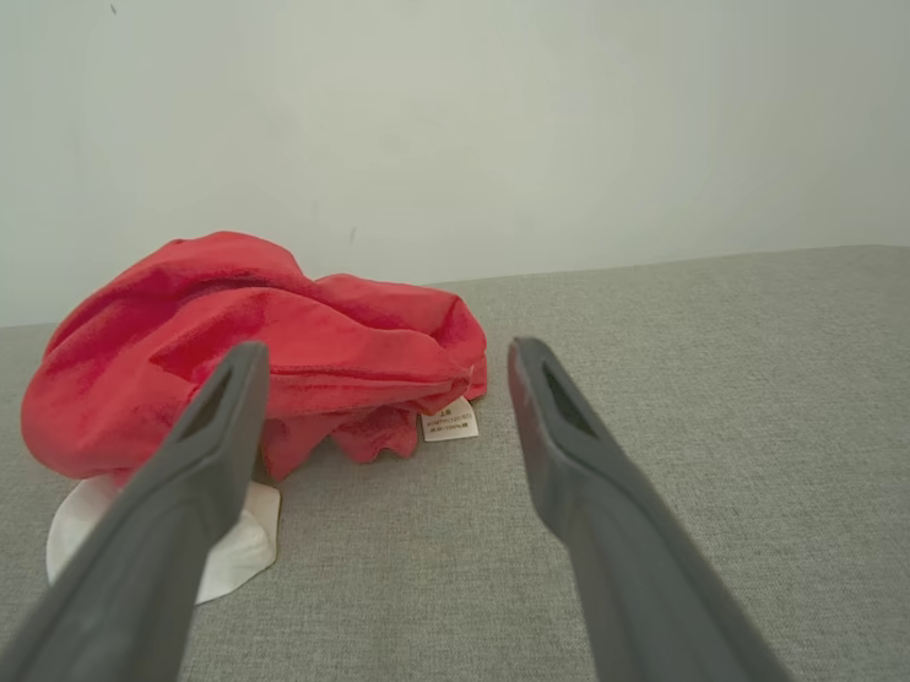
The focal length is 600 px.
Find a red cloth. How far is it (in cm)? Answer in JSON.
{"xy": [373, 342], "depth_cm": 23.7}
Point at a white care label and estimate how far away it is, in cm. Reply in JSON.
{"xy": [449, 426], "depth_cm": 29.5}
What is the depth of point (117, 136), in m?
0.61
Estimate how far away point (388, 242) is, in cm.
63.7
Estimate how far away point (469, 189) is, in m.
0.61
